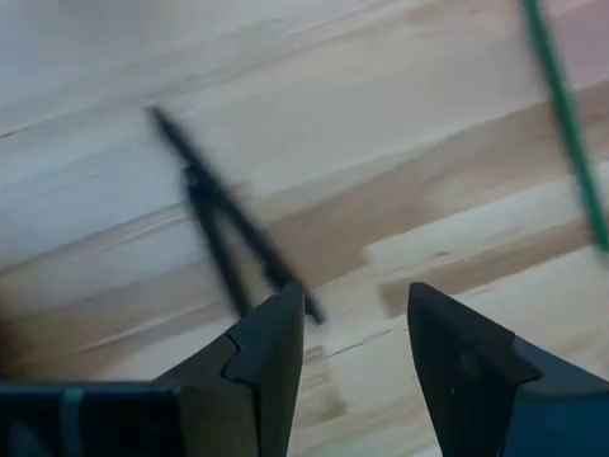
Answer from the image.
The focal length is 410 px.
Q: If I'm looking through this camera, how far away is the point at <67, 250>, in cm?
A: 22.6 centimetres
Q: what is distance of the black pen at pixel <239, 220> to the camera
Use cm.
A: 22.4 centimetres
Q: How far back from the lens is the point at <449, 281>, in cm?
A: 23.2 centimetres
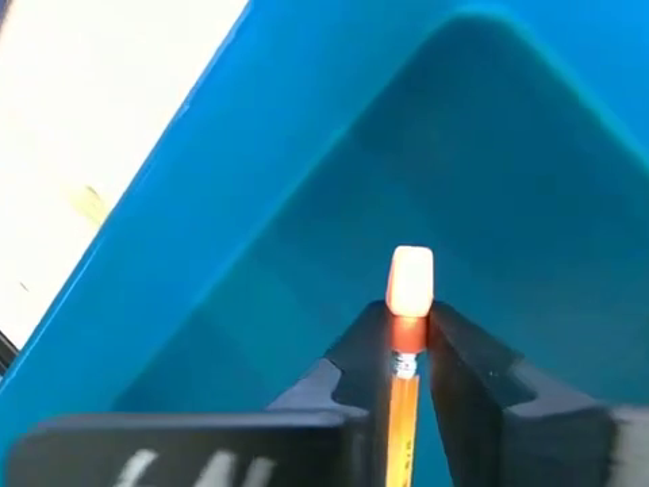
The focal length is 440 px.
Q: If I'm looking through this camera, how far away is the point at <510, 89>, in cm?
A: 11.1 centimetres
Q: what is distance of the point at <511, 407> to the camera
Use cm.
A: 5.8 centimetres
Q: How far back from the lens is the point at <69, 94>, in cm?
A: 16.1 centimetres
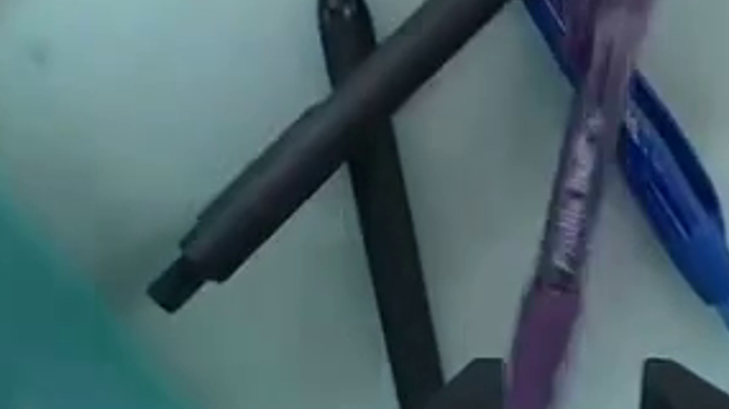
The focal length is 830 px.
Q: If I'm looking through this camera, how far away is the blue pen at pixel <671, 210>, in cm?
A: 15.6 centimetres
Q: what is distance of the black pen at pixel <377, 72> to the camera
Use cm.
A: 14.9 centimetres
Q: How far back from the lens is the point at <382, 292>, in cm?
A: 16.2 centimetres
